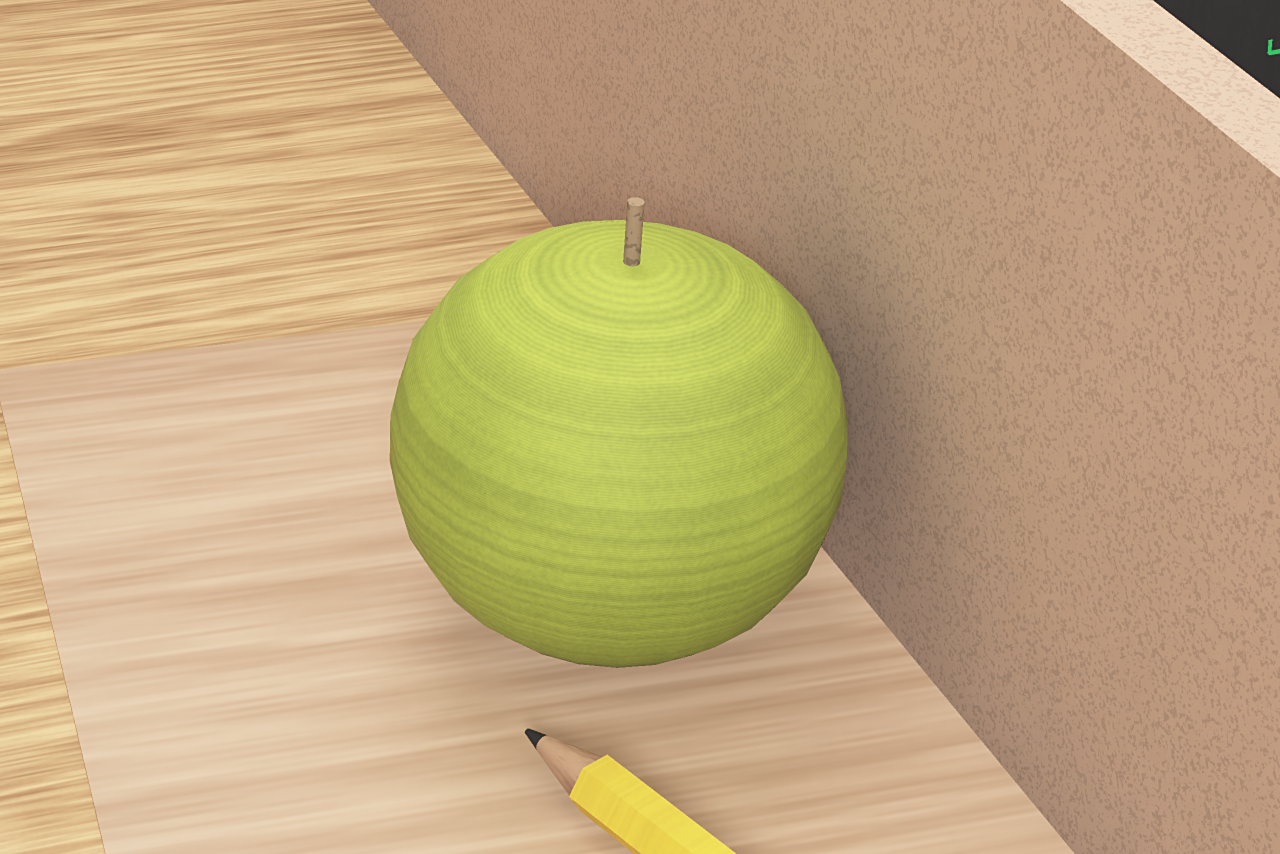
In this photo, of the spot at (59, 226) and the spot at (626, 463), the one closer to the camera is the spot at (626, 463).
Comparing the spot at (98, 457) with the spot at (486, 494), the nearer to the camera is the spot at (486, 494).
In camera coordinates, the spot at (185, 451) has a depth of 488 millimetres.
